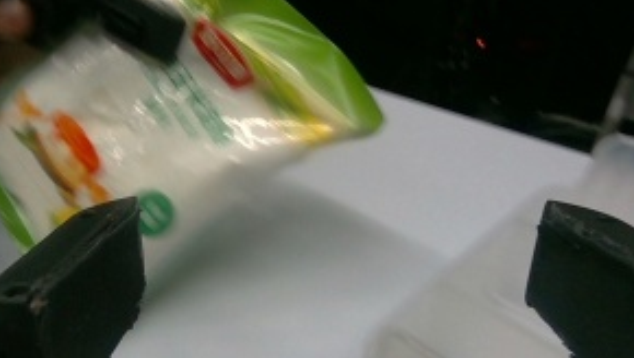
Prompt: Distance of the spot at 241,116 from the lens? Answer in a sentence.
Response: The camera is 25.5 cm from the spot at 241,116.

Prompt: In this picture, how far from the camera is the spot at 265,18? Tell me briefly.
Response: 26.3 cm from the camera.

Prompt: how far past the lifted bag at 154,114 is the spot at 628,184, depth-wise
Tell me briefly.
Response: About 5.8 cm further away.

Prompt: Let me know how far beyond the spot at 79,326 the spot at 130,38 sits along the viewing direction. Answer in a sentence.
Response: The spot at 130,38 is farther by 17.4 cm.

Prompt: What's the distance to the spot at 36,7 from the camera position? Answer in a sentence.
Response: That's 22.6 cm.

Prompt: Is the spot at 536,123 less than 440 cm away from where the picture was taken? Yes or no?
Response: yes

